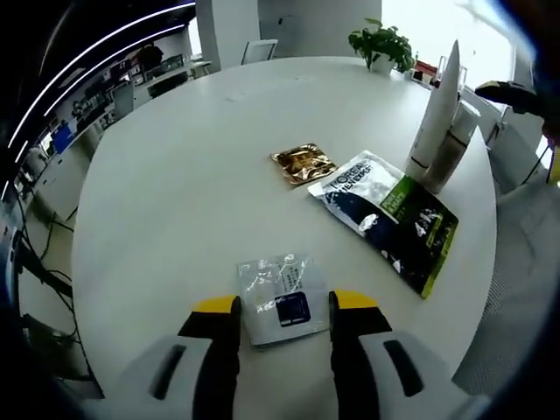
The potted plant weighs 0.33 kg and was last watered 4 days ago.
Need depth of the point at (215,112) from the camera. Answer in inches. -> About 13.2 inches from the camera.
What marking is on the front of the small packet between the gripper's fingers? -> It has a dark blue square printed near its lower edge.
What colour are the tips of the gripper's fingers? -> Yellow and black
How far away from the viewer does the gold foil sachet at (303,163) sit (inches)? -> 8.4 inches.
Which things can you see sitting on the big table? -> Several packets, upright tubes and a potted plant
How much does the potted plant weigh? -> The potted plant weighs 0.33 kg.
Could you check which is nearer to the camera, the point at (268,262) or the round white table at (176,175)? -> The point at (268,262) is nearer.
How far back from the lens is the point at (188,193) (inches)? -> Depth: 7.6 inches.
